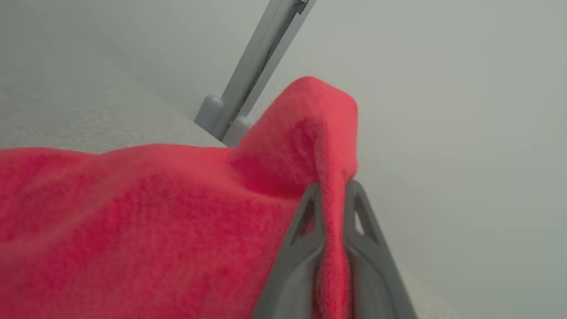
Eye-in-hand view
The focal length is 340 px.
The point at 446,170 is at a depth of 59.3cm.
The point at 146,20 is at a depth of 67.7cm.
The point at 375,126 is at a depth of 60.7cm.
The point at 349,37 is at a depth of 56.7cm.
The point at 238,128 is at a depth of 67.4cm.
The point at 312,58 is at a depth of 60.1cm.
